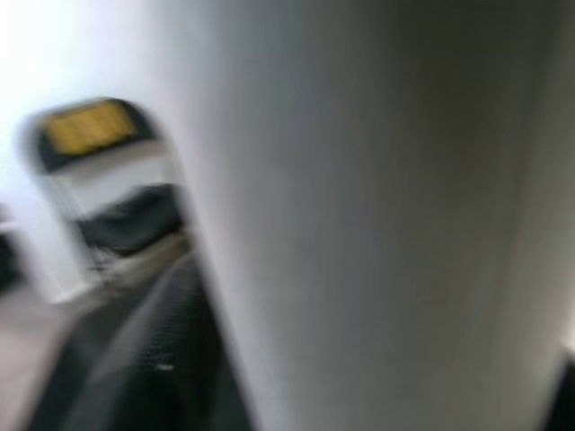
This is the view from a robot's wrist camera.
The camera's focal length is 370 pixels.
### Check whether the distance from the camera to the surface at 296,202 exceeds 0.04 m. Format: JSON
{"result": true}

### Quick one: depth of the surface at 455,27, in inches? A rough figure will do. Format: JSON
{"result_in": 3}

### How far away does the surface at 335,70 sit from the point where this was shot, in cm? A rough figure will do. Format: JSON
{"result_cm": 8}

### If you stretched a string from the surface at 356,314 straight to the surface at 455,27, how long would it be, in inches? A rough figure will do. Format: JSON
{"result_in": 2}

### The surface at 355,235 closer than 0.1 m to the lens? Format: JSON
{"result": true}

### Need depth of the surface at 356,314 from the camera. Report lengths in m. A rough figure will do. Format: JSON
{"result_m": 0.07}

